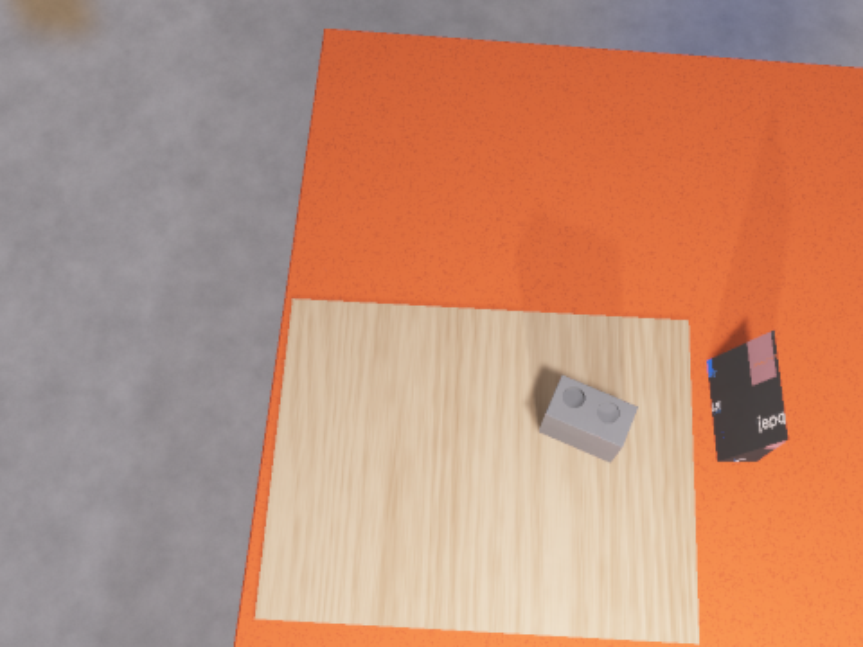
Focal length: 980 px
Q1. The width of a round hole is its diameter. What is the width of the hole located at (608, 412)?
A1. 1.9 centimeters

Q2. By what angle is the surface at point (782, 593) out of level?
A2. 0 deg

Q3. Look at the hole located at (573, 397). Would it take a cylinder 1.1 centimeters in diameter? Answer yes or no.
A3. yes

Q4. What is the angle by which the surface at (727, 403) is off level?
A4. 67 deg

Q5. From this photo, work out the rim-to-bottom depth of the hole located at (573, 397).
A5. 0.6 centimeters

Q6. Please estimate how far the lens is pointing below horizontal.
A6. 70 deg

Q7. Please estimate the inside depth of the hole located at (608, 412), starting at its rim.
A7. 0.4 centimeters

